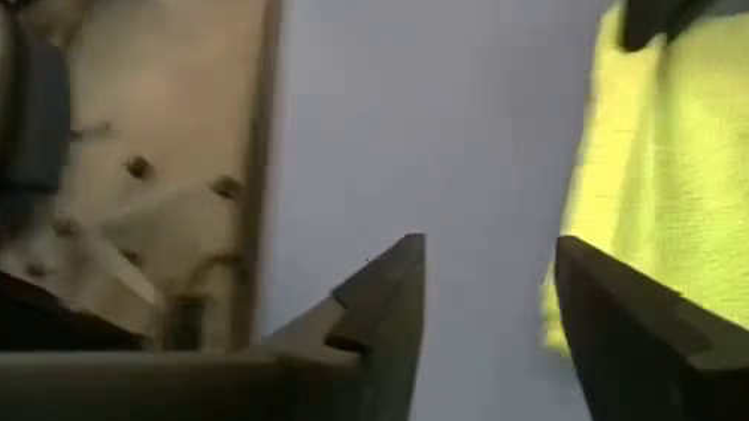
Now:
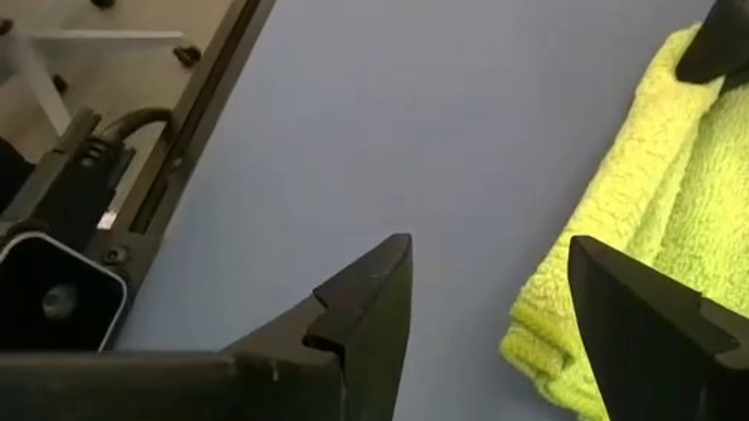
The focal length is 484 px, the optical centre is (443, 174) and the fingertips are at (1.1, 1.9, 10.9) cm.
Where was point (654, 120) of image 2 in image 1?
[609, 99]
